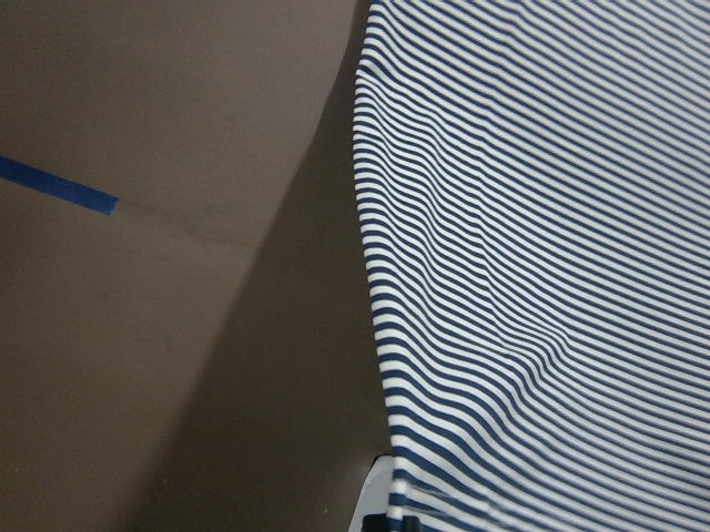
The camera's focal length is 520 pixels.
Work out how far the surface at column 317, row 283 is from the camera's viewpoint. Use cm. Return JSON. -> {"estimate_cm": 28}
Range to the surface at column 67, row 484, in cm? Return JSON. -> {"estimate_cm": 26}
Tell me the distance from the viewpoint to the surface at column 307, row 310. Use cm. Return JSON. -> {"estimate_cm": 28}
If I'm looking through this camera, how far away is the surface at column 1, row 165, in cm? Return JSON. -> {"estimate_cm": 24}
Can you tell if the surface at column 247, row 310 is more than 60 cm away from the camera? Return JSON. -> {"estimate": false}
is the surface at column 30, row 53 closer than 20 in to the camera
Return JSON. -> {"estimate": true}
